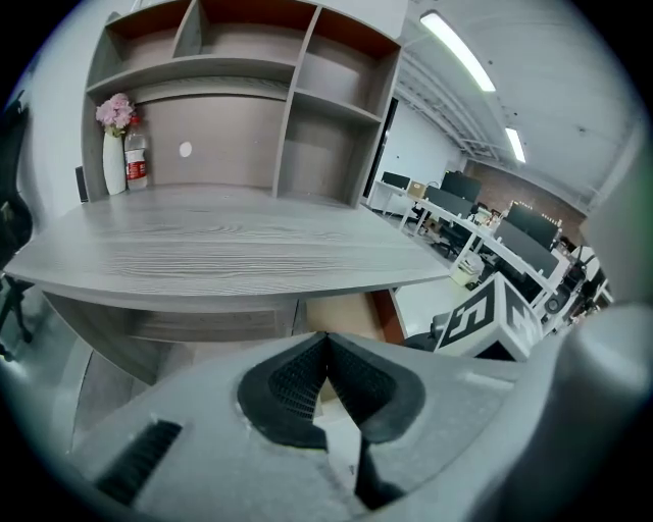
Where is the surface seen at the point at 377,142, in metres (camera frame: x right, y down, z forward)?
(0.142, -0.338, 0.371)

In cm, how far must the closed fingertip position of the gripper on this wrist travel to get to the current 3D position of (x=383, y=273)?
12.5

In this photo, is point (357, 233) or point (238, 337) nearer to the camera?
point (357, 233)

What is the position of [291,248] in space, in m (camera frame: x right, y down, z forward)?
(-0.049, -0.015, 0.206)

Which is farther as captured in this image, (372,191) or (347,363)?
(372,191)

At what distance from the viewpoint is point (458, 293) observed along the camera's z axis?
5.078ft

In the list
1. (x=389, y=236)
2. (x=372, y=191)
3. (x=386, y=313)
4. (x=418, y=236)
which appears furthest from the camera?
(x=372, y=191)

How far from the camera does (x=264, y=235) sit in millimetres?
218

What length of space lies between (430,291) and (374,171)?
2915 mm

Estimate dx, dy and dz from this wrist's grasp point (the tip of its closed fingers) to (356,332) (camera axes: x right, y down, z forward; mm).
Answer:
(49, 92, 173)

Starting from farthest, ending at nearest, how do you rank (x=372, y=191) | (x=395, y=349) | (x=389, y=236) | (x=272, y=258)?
(x=372, y=191)
(x=389, y=236)
(x=272, y=258)
(x=395, y=349)

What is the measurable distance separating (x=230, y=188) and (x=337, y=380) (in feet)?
1.68

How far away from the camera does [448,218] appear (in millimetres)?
1798

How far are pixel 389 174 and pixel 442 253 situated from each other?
192.4cm

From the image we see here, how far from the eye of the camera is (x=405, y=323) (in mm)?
1037

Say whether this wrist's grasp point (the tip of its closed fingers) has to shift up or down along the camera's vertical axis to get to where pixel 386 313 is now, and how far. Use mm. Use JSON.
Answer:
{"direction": "down", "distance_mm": 60}

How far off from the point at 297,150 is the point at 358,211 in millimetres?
280

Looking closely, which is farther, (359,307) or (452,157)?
(452,157)

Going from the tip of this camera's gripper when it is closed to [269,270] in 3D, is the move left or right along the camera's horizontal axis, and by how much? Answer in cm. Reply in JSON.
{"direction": "left", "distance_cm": 7.1}

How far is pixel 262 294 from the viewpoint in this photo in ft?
0.44

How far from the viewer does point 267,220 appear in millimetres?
260

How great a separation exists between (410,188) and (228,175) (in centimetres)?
281.4

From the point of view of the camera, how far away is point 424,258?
29.3 centimetres

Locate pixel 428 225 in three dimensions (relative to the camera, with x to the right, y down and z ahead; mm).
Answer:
(2142, -711, 2920)

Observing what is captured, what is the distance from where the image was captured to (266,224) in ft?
0.81

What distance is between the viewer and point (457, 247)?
2495mm

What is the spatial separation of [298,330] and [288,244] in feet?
0.43
